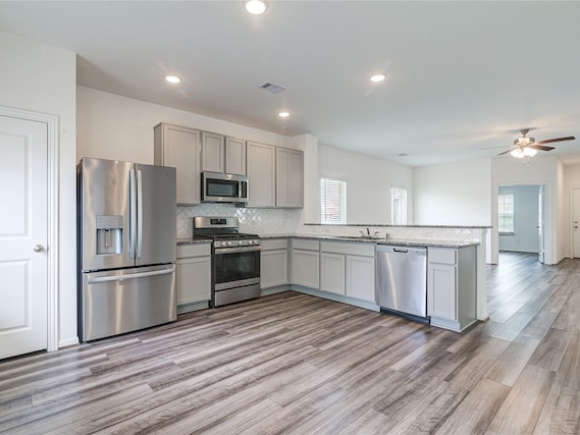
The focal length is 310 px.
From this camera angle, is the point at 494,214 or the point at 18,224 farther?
the point at 494,214

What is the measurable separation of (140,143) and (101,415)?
3.10 m

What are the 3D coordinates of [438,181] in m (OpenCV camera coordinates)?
(4.20, -1.01, 8.91)

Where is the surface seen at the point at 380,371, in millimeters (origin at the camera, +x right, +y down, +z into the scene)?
(713, 1216, 2474)

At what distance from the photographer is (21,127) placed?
8.55 ft

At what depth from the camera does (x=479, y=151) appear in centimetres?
719

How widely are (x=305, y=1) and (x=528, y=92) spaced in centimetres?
316

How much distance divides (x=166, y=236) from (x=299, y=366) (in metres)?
1.97

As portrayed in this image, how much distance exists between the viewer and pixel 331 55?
2894mm

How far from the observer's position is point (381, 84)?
352 centimetres

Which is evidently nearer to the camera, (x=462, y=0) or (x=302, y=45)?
(x=462, y=0)

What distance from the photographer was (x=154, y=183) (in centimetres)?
331

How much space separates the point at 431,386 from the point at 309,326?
143 centimetres

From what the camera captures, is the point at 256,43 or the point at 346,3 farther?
the point at 256,43

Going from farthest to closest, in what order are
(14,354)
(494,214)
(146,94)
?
1. (494,214)
2. (146,94)
3. (14,354)

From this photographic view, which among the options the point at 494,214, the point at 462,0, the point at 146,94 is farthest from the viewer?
the point at 494,214

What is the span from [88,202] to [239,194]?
78.6 inches

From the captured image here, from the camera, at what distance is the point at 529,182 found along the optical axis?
25.9 ft

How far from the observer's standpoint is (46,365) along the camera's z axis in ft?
8.10

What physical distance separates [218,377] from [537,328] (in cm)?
343

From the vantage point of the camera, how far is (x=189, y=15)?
7.60ft

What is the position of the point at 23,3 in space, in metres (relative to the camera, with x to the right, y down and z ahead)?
(-1.91, -1.53, 2.18)

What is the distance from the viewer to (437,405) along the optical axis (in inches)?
80.2
